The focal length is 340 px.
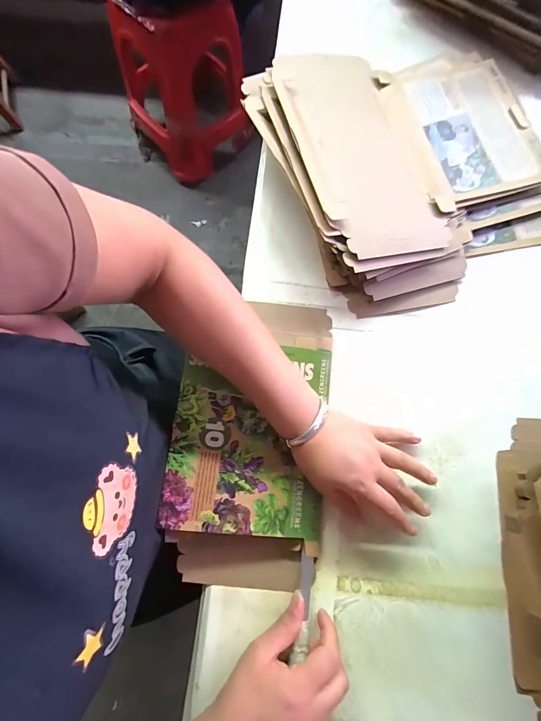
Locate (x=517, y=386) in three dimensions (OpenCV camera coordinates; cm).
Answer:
(30.7, 3.3, 41.7)

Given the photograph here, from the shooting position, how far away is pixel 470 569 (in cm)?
36.5

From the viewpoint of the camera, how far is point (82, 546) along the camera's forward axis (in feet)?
0.665

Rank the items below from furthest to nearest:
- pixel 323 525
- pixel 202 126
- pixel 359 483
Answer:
pixel 202 126, pixel 323 525, pixel 359 483

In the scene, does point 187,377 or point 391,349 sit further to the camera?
point 391,349

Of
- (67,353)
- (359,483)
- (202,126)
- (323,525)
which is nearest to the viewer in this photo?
(67,353)

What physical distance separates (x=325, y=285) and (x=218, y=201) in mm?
956

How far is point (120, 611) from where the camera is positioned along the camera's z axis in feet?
0.777

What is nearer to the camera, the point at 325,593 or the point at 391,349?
the point at 325,593

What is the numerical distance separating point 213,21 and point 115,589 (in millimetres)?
1171

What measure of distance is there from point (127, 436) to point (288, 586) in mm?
249

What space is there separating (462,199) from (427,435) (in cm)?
30.4

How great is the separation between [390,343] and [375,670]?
0.351m

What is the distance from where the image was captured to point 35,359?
198 mm

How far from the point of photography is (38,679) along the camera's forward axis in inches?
7.14

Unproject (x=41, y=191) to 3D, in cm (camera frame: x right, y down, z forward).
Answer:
(-14.0, -10.3, 20.6)

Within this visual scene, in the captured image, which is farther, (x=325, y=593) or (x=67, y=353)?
(x=325, y=593)

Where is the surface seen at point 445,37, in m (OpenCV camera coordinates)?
(0.262, -0.484, 0.503)

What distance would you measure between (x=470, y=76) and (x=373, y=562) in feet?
2.134

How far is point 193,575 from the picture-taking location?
359 millimetres

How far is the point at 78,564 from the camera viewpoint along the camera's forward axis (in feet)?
0.650

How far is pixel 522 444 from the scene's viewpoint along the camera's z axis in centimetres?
39.4

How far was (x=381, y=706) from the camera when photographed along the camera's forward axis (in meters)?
0.335
